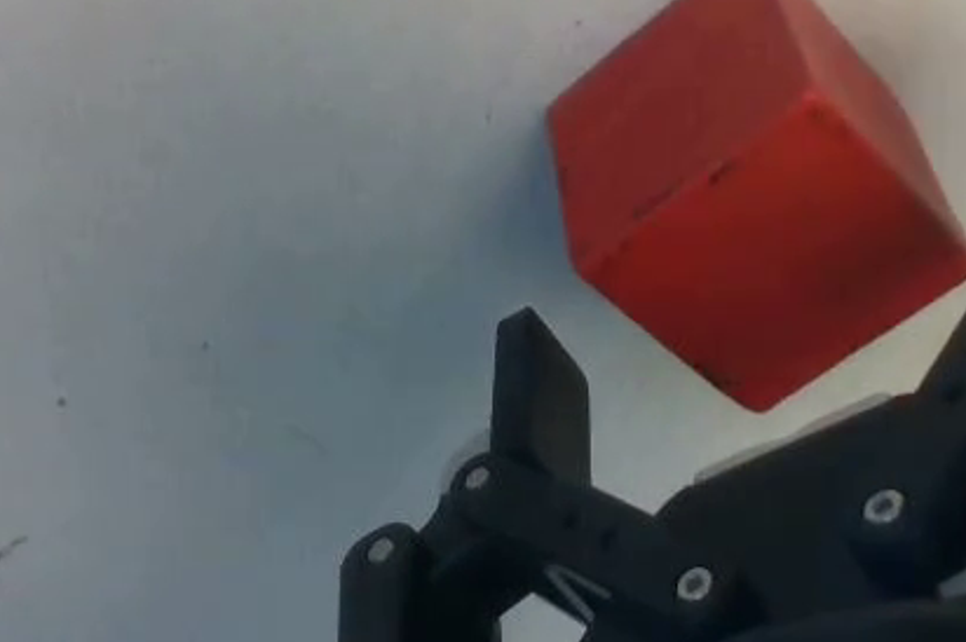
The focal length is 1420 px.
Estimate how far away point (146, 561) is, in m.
0.338
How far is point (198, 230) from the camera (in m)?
0.274
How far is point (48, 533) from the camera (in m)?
0.328
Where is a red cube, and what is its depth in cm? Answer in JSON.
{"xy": [756, 169], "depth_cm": 21.7}
